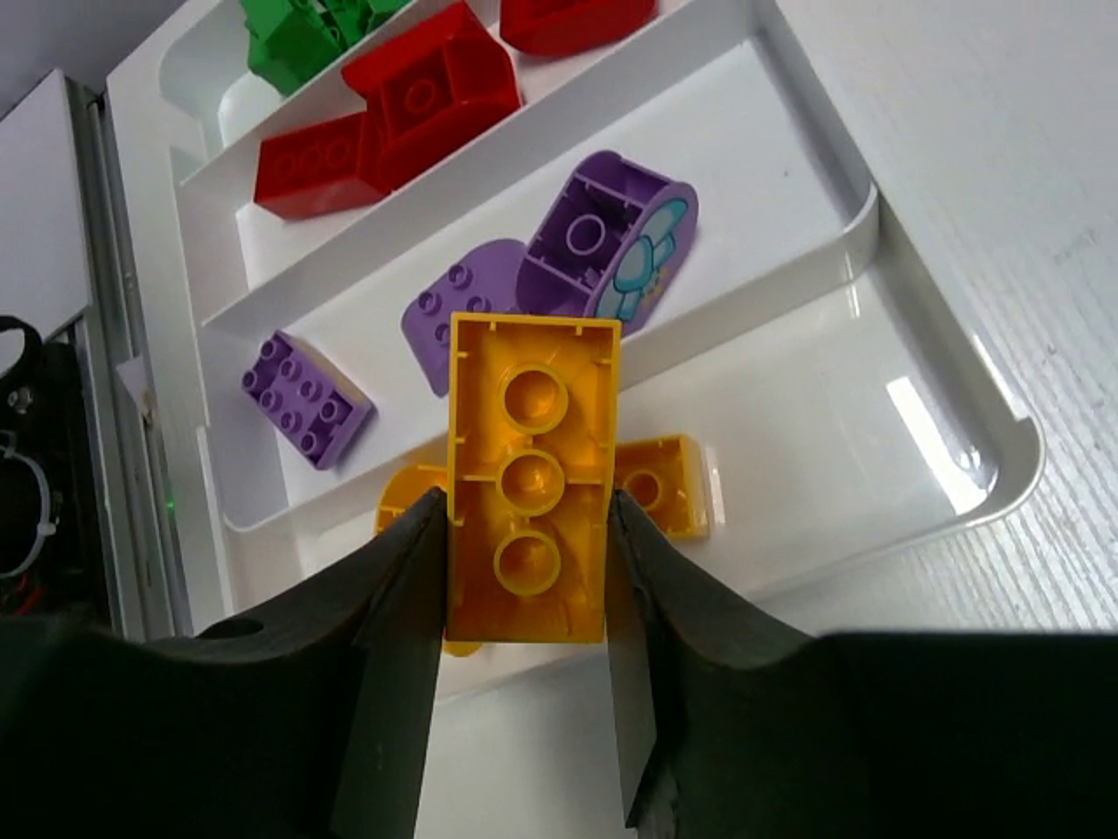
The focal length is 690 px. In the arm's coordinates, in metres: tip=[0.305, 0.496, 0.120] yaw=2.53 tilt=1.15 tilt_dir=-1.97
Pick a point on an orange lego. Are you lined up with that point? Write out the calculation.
Orange lego: at (530, 472)
Spot straight below the gripper: (530, 505)
Error right in the picture ~ 0.007 m
Error up in the picture ~ 0.005 m
Picture right, in the arm's axes = (cos(yaw), sin(yaw)) = (cos(2.53), sin(2.53)) = (-0.819, 0.574)
Picture up, in the arm's axes = (-sin(yaw), cos(yaw)) = (-0.574, -0.819)
Move = error right * picture right + error up * picture up = 0.007 * (-0.819, 0.574) + 0.005 * (-0.574, -0.819) = (-0.009, 0.000) m
New position = tip + move = (0.305, 0.496) + (-0.009, 0.000) = (0.296, 0.496) m
Distance to move = sqrt((-0.009)**2 + 0.000**2) = 0.009 m
Lined up (within 0.02 m)? 0.009 < 0.02, so yes
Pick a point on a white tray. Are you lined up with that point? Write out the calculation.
White tray: at (979, 437)
Spot straight below the gripper: (530, 505)
Error right in the picture ~ 0.097 m
Error up in the picture ~ 0.025 m
Picture right, in the arm's axes = (cos(yaw), sin(yaw)) = (cos(2.53), sin(2.53)) = (-0.819, 0.574)
Picture up, in the arm's axes = (-sin(yaw), cos(yaw)) = (-0.574, -0.819)
Move = error right * picture right + error up * picture up = 0.097 * (-0.819, 0.574) + 0.025 * (-0.574, -0.819) = (-0.094, 0.035) m
New position = tip + move = (0.305, 0.496) + (-0.094, 0.035) = (0.211, 0.531) m
Distance to move = sqrt((-0.094)**2 + 0.035**2) = 0.100 m
Lined up (within 0.02 m)? 0.100 >= 0.02, so no
